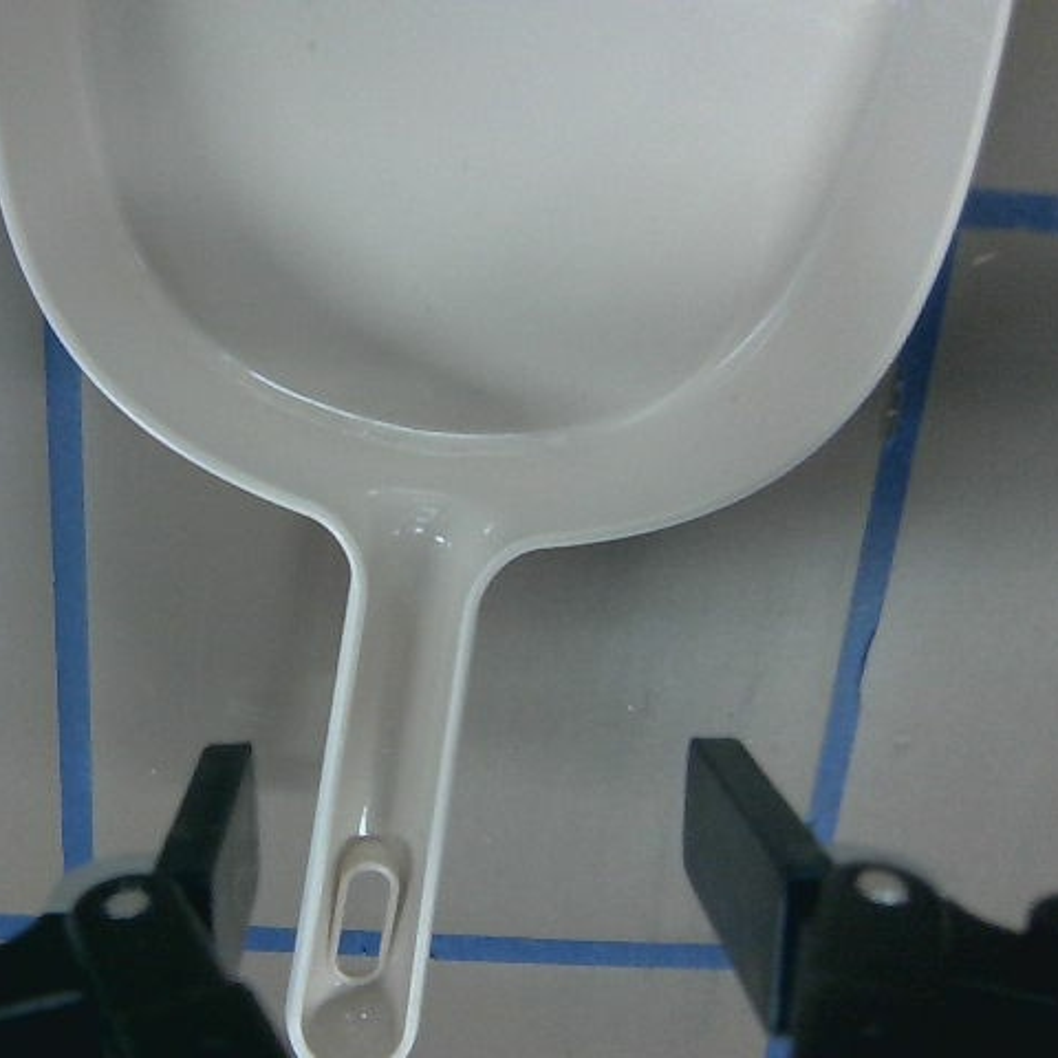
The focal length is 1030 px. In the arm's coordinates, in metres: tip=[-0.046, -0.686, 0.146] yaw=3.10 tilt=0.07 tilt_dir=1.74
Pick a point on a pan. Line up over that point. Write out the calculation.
Pan: pixel (492, 199)
Going straight down, the gripper lands at: (449, 578)
Offset right in the image ~ 0.013 m
Offset up in the image ~ 0.090 m
Image right, in the arm's axes = (cos(yaw), sin(yaw)) = (cos(3.10), sin(3.10)) = (-0.999, 0.042)
Image up, in the arm's axes = (-sin(yaw), cos(yaw)) = (-0.042, -0.999)
Move = offset right * image right + offset up * image up = 0.013 * (-0.999, 0.042) + 0.090 * (-0.042, -0.999) = (-0.017, -0.089) m
New position = tip + move = (-0.046, -0.686) + (-0.017, -0.089) = (-0.063, -0.775) m
Length of the move = sqrt((-0.017)**2 + (-0.089)**2) = 0.091 m
Lined up before the move (within 0.02 m)? 0.091 >= 0.02, so no
